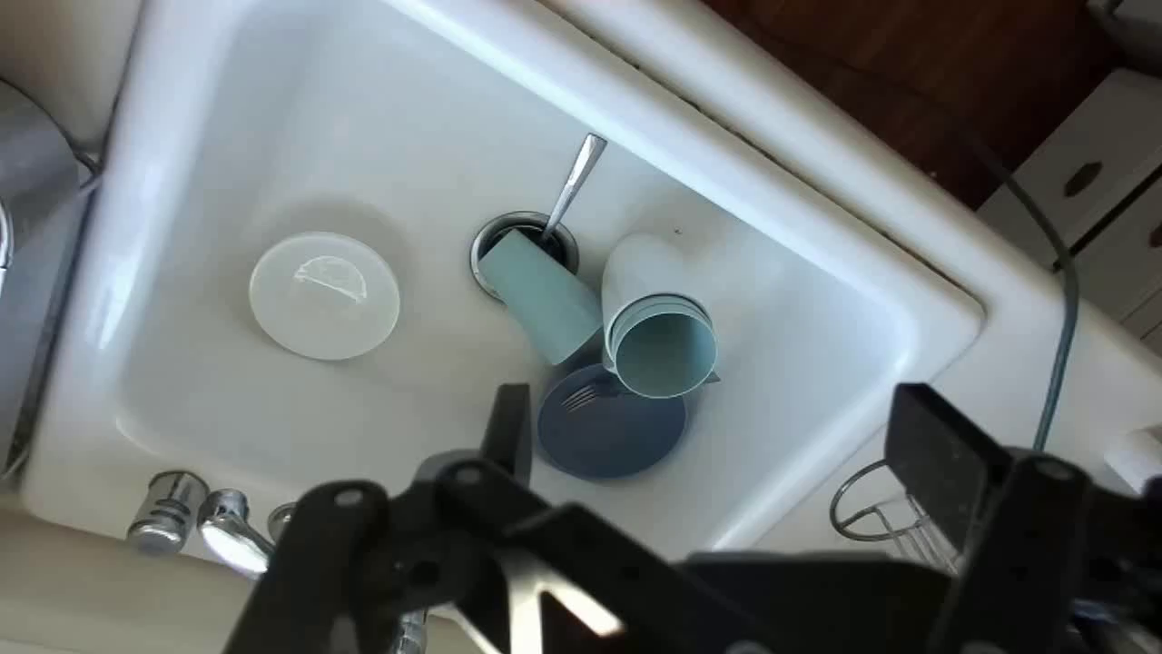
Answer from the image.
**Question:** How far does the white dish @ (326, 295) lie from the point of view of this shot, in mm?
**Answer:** 670 millimetres

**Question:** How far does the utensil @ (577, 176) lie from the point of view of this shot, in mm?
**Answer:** 647 millimetres

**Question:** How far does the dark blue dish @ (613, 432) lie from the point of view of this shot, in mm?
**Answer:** 808 millimetres

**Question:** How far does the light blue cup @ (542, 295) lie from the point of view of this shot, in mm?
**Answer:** 657 millimetres

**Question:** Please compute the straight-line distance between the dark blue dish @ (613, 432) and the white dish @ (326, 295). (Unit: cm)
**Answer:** 36 centimetres

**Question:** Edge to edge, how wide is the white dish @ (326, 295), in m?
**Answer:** 0.14 metres

